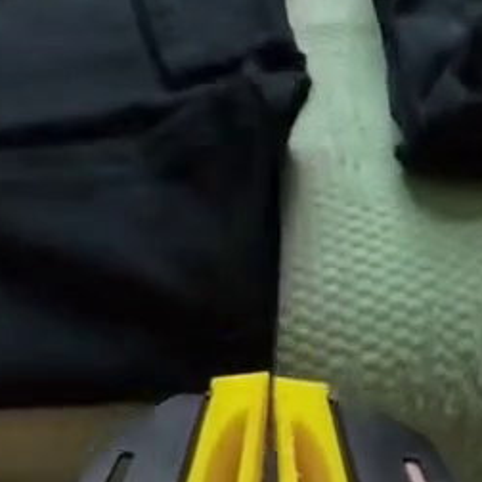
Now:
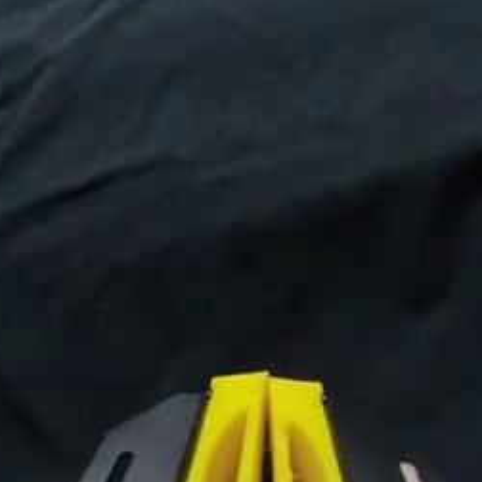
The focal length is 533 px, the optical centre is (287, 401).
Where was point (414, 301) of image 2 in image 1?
out of view
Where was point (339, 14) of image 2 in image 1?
[48, 52]
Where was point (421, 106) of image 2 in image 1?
[49, 139]
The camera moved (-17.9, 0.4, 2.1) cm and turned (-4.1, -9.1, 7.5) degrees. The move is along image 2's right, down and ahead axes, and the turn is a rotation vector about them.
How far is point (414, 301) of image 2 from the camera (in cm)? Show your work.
Match in image 1: out of view, so can't triangulate
Estimated depth ≈ 22.5 cm
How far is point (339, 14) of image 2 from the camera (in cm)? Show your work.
Match in image 1: (48, 52)
Lens distortion: too large to triangulate
Estimated depth ≈ 28.5 cm
